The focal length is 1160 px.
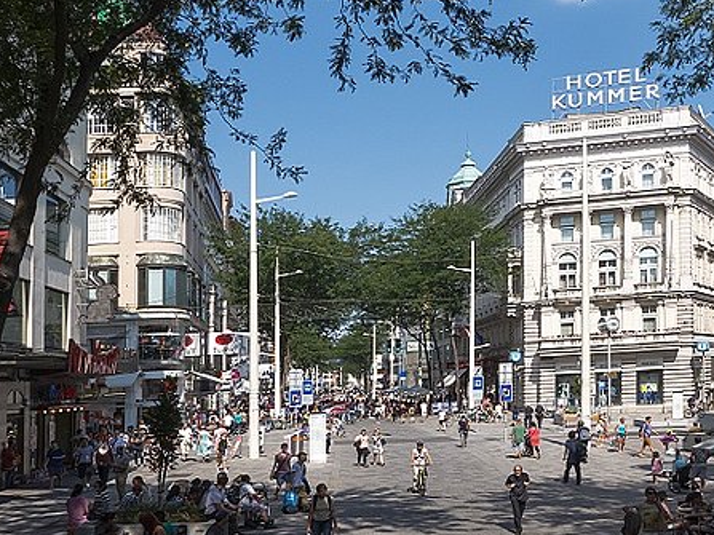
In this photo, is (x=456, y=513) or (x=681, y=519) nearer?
(x=681, y=519)

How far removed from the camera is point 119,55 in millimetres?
15901

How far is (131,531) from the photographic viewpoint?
1859 cm

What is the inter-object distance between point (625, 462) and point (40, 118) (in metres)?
29.8

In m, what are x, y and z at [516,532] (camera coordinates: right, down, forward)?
(2.94, 4.88, 21.17)

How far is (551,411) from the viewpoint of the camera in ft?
259

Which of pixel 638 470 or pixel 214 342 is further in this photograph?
pixel 214 342

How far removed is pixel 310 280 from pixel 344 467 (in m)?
40.5

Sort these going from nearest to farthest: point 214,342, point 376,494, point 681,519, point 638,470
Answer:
point 681,519 < point 376,494 < point 638,470 < point 214,342

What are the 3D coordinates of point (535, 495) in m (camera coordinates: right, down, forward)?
(4.40, 5.62, 28.31)

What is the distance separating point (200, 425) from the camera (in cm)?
5491

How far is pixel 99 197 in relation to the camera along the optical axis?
6222cm

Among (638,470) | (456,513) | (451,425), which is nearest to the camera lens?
(456,513)

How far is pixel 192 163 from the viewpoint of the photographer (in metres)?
17.7

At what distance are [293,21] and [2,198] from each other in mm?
19110

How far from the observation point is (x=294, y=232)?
7837 centimetres

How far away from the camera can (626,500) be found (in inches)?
1059

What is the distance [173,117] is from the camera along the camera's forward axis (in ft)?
53.0

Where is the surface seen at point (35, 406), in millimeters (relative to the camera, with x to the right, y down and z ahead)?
(-9722, 4221, 35759)

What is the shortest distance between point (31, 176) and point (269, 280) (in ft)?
209

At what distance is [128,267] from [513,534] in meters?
44.3

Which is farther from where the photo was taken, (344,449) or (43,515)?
(344,449)

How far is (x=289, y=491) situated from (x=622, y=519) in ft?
24.8
